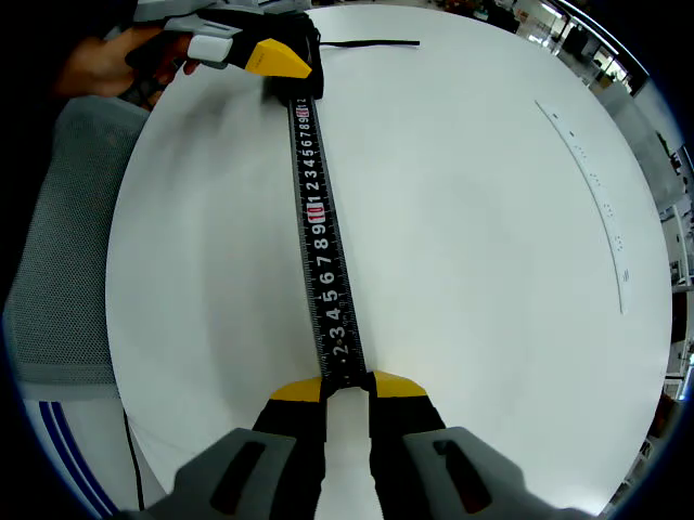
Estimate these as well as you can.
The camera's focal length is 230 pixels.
the tape measure width estimate = 0.022 meters
